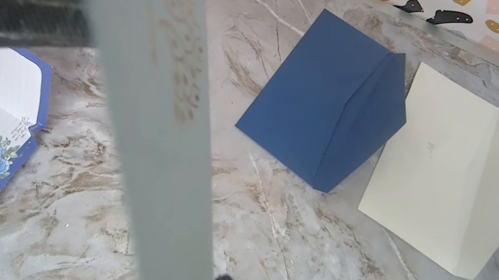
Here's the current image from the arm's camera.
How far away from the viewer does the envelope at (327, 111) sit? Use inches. It's about 16.8in away.
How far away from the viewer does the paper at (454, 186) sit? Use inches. It's about 15.7in away.
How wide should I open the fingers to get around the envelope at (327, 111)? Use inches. Probably around 5.8in.
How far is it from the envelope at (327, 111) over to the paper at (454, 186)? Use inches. Best guess: 6.3in.
